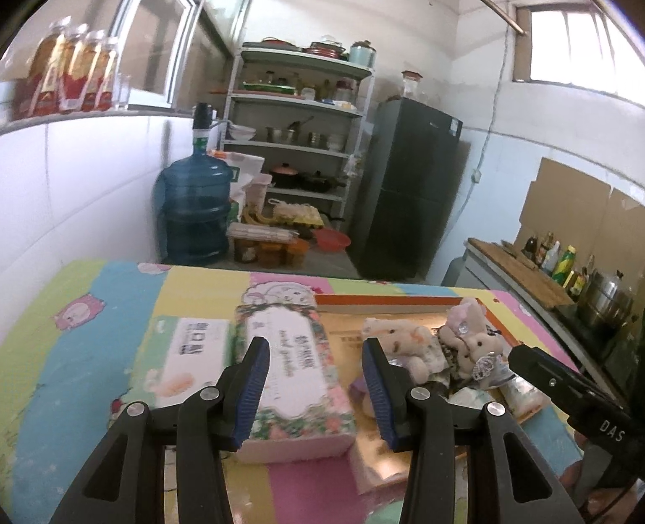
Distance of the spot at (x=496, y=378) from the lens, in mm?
226 mm
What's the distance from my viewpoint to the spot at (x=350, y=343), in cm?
29.0 cm
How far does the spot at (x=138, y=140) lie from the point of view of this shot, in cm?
53.9 cm
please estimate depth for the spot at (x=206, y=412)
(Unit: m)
0.063 m
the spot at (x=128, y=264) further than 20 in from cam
nope
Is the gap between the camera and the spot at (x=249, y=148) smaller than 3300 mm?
yep
